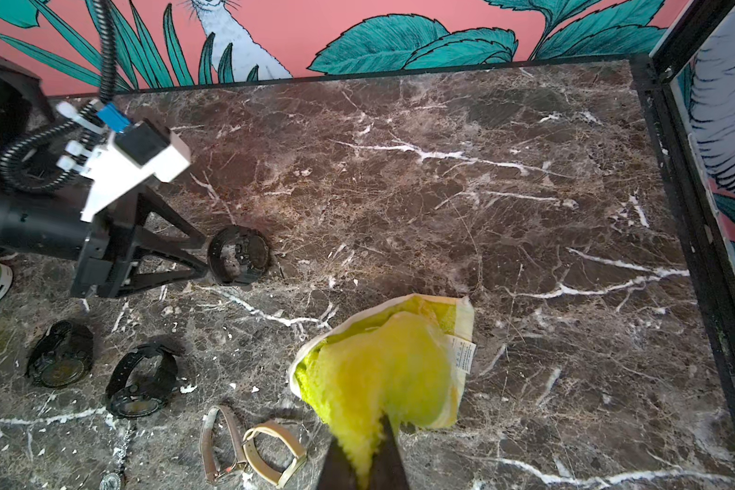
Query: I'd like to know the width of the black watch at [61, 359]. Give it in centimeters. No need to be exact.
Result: About 8 cm.
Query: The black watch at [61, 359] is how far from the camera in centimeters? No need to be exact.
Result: Around 37 cm.
